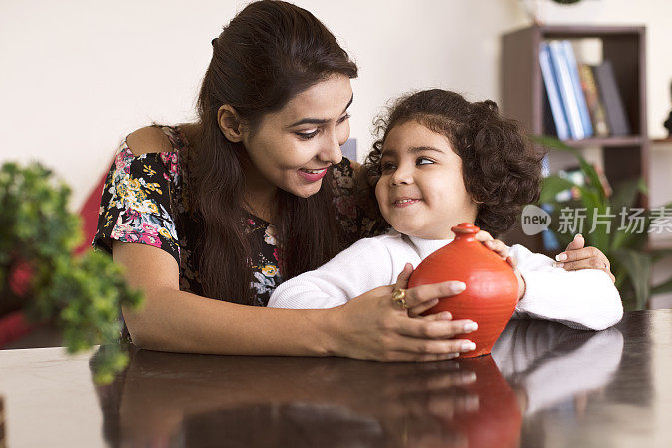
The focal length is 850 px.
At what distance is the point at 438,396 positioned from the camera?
94 cm

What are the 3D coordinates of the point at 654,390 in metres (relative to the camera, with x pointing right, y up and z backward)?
(0.36, -0.19, -0.95)

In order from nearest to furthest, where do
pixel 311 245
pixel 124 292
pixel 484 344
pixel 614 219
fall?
1. pixel 124 292
2. pixel 484 344
3. pixel 311 245
4. pixel 614 219

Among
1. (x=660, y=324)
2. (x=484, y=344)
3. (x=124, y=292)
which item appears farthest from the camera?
(x=660, y=324)

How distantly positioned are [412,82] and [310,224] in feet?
6.83

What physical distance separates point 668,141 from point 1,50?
277cm

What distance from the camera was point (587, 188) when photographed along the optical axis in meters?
3.42

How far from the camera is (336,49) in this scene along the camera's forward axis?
5.21ft

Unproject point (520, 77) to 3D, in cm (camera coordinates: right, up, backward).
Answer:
(78, 62, -359)

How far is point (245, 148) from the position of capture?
1.68 m

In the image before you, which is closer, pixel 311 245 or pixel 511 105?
pixel 311 245

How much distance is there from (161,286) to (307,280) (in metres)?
0.24

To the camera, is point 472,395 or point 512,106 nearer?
point 472,395

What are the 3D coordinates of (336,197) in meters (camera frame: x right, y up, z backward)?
(0.00, 0.06, -1.85)

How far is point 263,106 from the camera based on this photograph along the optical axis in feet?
5.08

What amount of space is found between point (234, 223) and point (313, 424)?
2.75 feet

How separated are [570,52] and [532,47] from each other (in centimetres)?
22

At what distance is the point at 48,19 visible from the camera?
130 inches

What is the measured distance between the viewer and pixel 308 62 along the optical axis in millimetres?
1535

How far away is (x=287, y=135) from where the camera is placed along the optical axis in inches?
60.5

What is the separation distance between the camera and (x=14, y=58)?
3.28 metres

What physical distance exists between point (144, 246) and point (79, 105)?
2.07 meters

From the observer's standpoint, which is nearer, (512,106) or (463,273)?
(463,273)
